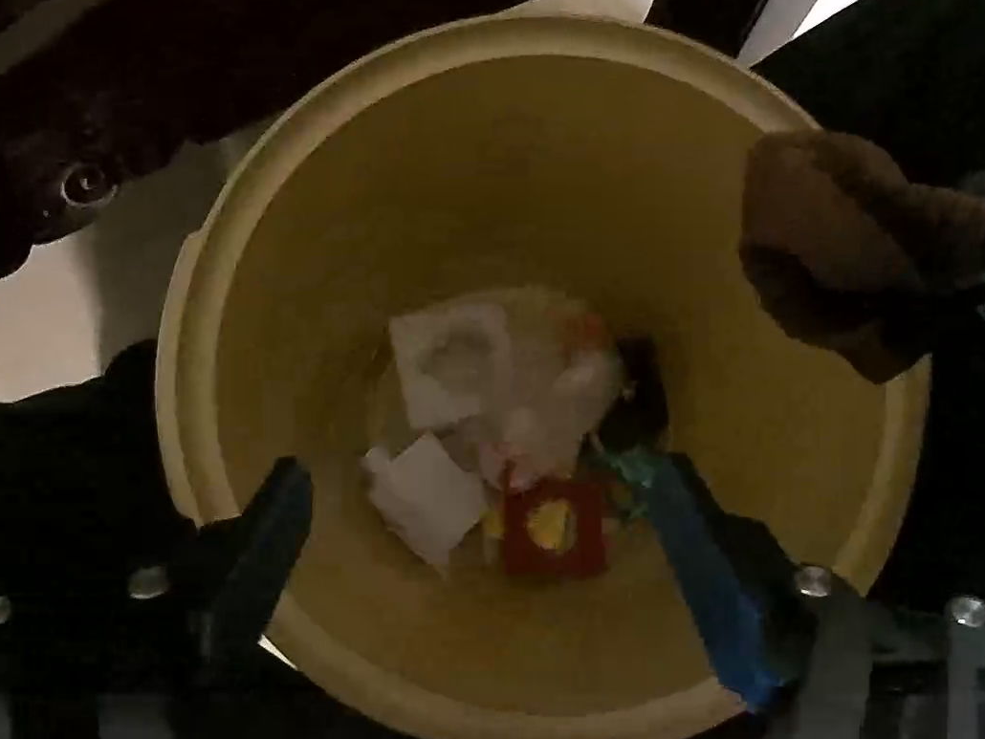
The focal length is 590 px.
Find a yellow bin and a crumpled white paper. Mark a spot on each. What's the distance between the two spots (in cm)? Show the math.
Yellow bin: at (480, 127), depth ≈ 26.9 cm
Crumpled white paper: at (423, 490), depth ≈ 38.8 cm
Offset across the image ≈ 21.2 cm
Depth offset = 38.8 − 26.9 = 11.9 cm
Straight-line distance = √(offset across the image² + depth offset²) = √(21.2² + 11.9²) = 24.3 cm
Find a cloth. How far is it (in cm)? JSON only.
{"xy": [843, 251], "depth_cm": 9.9}
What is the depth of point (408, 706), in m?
0.160
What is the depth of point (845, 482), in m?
0.202
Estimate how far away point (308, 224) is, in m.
0.238
